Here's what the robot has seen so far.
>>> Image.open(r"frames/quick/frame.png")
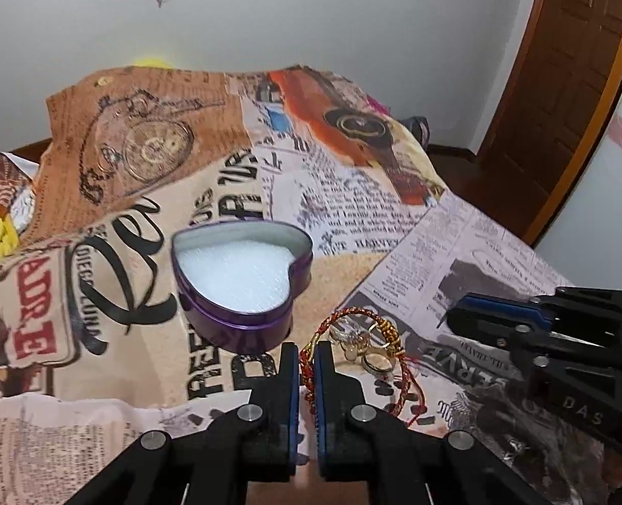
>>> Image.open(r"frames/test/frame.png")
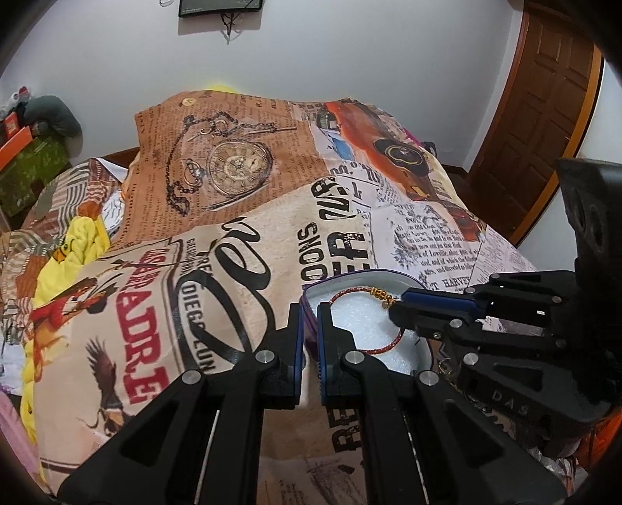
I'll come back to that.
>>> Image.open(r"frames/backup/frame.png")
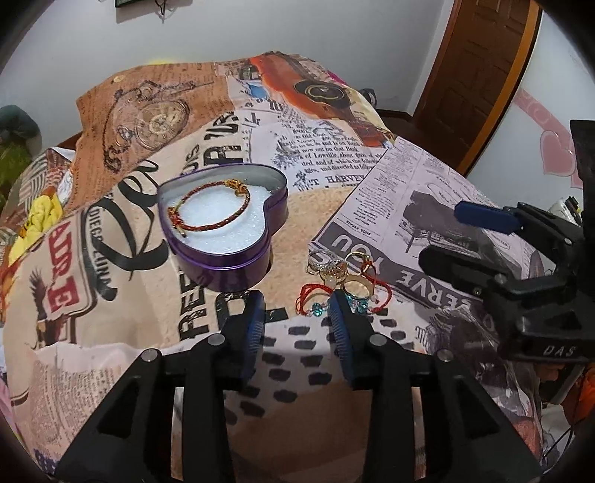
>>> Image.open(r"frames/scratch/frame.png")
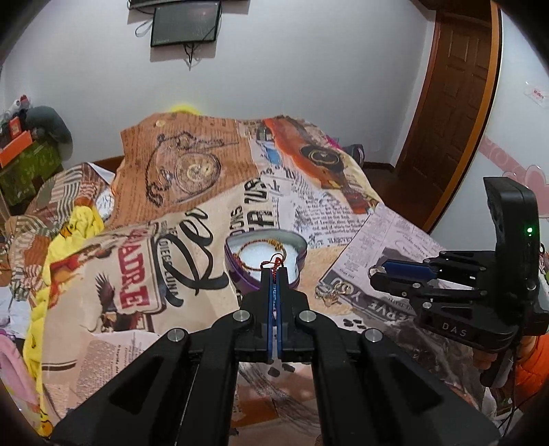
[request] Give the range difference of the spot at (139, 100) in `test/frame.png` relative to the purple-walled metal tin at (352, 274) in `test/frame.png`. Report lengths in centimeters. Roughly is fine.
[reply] 64
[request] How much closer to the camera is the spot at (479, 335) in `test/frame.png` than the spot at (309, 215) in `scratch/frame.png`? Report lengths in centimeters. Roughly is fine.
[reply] 26
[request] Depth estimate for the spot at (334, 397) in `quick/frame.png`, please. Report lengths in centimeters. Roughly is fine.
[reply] 8
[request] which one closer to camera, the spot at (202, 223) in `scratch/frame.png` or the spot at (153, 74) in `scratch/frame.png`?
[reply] spot at (202, 223) in `scratch/frame.png`
